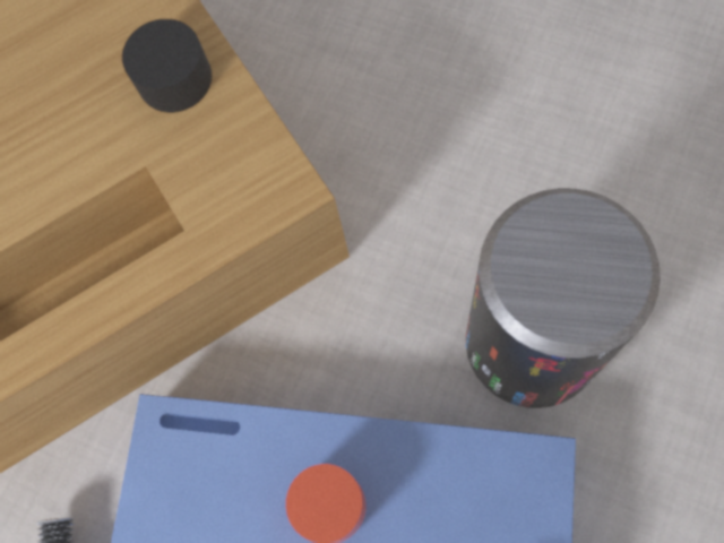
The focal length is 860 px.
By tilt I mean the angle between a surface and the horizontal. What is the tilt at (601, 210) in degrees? 0 deg
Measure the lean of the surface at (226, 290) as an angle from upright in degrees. 0 deg
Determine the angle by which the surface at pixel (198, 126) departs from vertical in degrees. 90 deg
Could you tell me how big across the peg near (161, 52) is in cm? 4 centimetres
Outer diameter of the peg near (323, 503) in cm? 3 centimetres
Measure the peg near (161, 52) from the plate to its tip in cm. 2 centimetres
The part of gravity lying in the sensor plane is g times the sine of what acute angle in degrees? 19 deg
